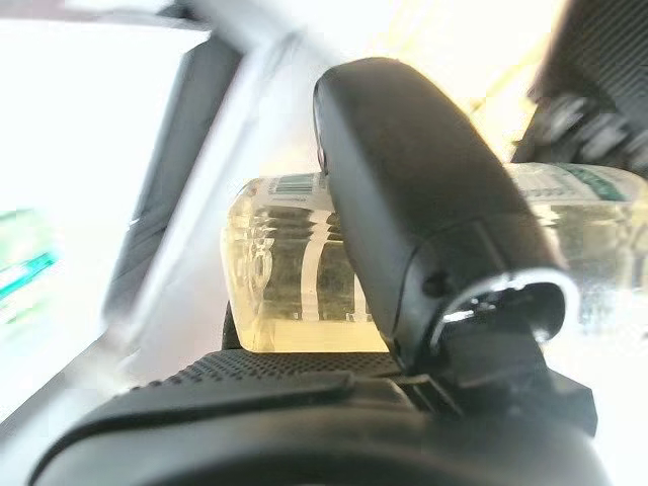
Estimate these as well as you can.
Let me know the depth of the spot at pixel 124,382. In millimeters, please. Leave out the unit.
722
